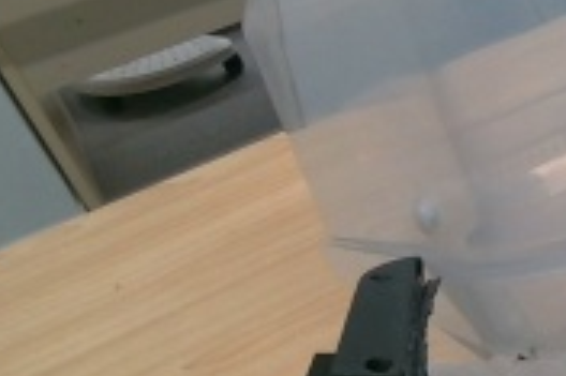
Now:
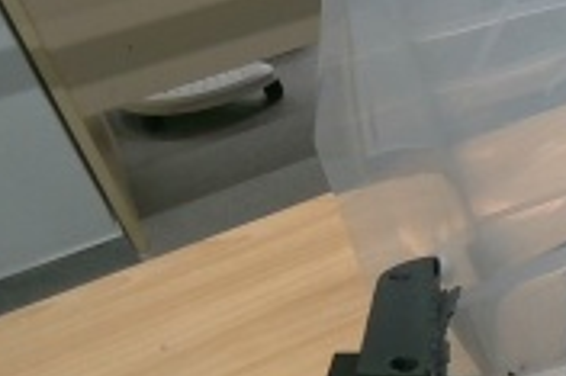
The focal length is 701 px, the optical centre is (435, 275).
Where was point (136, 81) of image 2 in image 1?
[89, 56]
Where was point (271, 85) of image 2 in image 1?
[230, 59]
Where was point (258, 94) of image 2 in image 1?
[218, 69]
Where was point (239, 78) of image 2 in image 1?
[197, 53]
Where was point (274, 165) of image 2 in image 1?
[238, 138]
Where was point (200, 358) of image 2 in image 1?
[155, 294]
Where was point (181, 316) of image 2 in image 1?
[134, 256]
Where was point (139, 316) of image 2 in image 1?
[92, 260]
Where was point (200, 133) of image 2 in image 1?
[161, 111]
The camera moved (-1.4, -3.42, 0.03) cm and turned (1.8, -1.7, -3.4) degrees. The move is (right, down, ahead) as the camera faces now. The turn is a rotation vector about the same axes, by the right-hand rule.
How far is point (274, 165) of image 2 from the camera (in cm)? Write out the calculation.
Match in image 1: (238, 138)
Lens distortion: small
With the camera's turn undone = (238, 138) rotated by (-1.8, 1.7, 3.4) degrees = (269, 151)
Shift in y = 151 - 165 = -14 px
Pixels from centre = 151 - 275 = -124 px
Depth = (focal length * move down - pixels from centre * move ahead) / shift = (701 * (-3.42) - (-124) * 0.03) / (-14) = (-2397.42 - (-3.72)) / (-14) = -2393.7 / (-14) = 171.0 cm
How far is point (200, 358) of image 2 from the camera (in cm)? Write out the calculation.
Match in image 1: (155, 294)
Lens distortion: small
With the camera's turn undone = (155, 294) rotated by (-1.8, 1.7, 3.4) degrees = (177, 300)
Shift in y = 300 - 358 = -58 px
Pixels from centre = 300 - 275 = 25 px
Depth = (focal length * move down - pixels from centre * move ahead) / shift = (701 * (-3.42) - 25 * 0.03) / (-58) = (-2397.42 - 0.75) / (-58) = -2398.17 / (-58) = 41.3 cm
